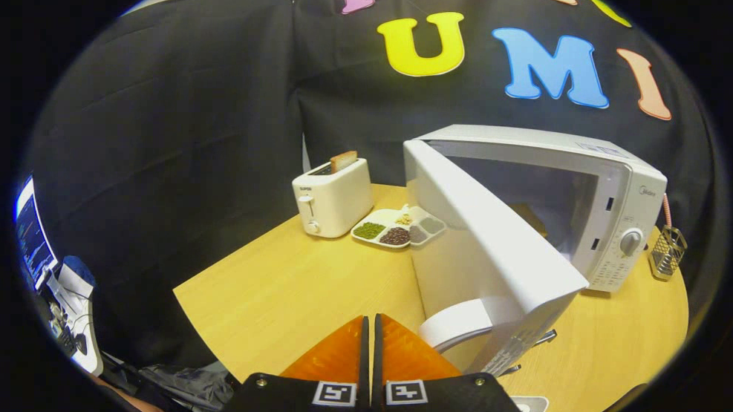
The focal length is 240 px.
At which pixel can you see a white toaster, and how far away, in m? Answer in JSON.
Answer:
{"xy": [332, 200], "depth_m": 0.537}

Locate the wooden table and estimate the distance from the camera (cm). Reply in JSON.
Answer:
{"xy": [292, 295], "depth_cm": 40.7}

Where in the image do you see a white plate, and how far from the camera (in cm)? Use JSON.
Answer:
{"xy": [398, 234], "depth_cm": 53.5}

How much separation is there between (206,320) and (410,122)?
87.0cm

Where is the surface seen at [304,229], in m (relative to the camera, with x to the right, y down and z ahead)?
(-0.172, 0.073, 0.651)

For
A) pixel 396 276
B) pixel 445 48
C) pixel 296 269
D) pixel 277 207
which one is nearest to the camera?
pixel 396 276

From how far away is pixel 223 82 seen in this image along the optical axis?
716 mm

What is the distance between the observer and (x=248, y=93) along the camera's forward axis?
81.5cm

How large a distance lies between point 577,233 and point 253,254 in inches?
27.35

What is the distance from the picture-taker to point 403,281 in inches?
15.72

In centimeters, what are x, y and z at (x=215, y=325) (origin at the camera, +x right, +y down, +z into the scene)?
(-27.7, 24.0, 32.6)

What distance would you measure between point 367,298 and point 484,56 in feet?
2.721

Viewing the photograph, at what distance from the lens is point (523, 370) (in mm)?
182

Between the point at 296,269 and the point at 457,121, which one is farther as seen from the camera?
the point at 457,121

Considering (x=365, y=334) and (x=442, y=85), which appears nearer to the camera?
(x=365, y=334)

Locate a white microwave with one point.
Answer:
[616,198]

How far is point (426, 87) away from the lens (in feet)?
2.329

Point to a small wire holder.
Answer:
[668,252]

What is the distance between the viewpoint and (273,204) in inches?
40.52

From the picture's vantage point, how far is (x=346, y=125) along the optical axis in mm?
943

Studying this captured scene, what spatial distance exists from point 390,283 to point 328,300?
113mm

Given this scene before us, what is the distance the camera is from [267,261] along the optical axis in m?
0.527
